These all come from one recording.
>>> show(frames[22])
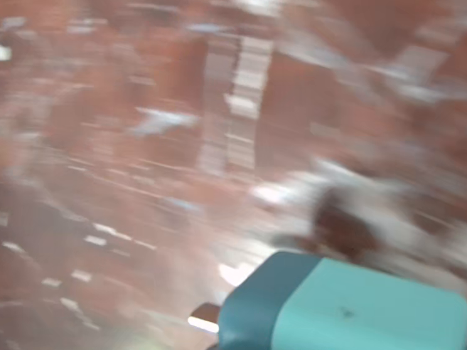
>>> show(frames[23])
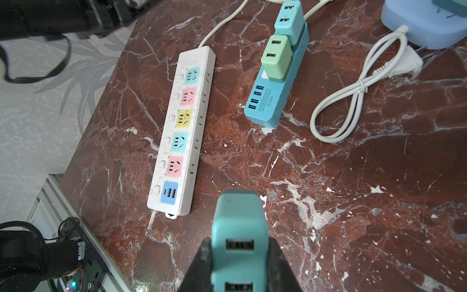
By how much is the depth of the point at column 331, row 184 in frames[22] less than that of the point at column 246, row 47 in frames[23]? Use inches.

9.9

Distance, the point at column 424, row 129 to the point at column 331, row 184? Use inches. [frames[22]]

1.1

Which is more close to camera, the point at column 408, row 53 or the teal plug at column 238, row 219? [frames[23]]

teal plug at column 238, row 219

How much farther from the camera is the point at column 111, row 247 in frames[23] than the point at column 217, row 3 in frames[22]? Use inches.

11.3

